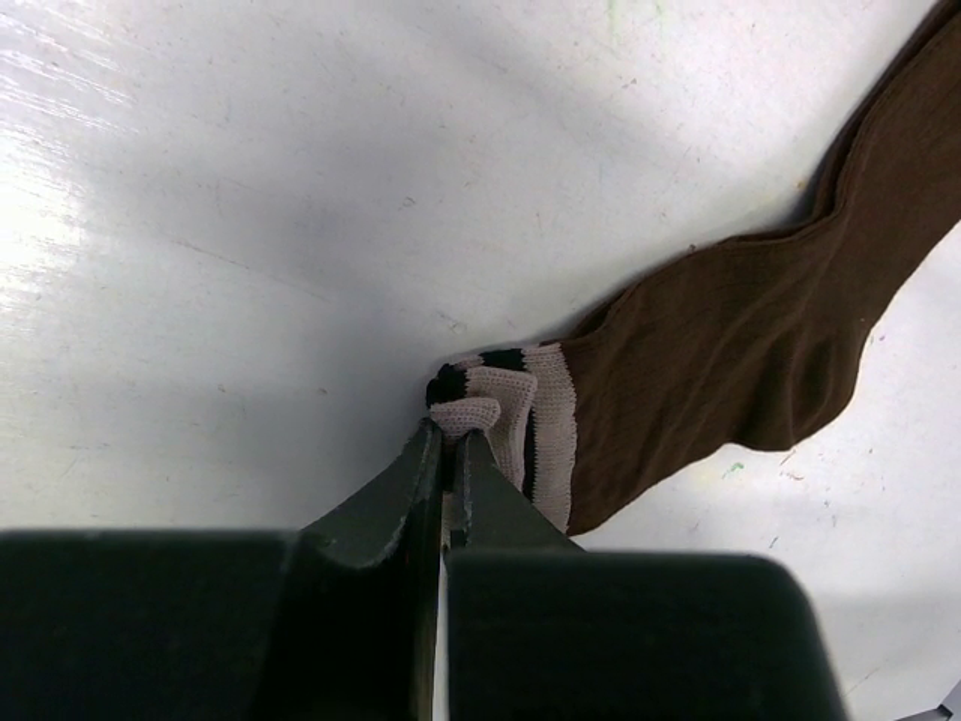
- Work out how far the gripper fingertips are from the brown sock @ (736,344). Reply in plain English.
- Straight-line range from the fingertips to the brown sock @ (736,344): 4.0 inches.
